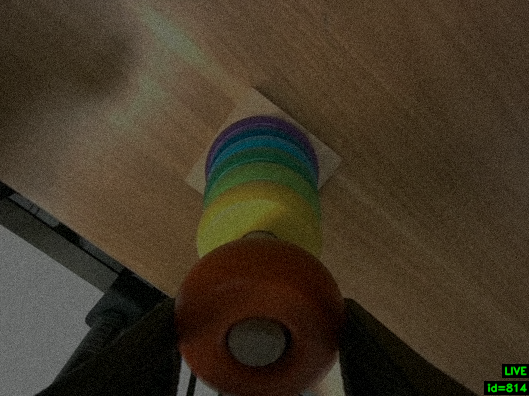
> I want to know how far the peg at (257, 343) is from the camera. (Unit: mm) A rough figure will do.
74
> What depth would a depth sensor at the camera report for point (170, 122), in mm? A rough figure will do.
242
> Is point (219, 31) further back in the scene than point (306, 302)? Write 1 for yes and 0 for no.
1
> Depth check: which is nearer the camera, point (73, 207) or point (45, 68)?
point (45, 68)
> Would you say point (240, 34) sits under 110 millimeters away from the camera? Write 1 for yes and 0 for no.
0
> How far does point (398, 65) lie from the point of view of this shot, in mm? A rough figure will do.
225
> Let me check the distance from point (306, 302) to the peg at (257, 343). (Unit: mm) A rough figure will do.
15
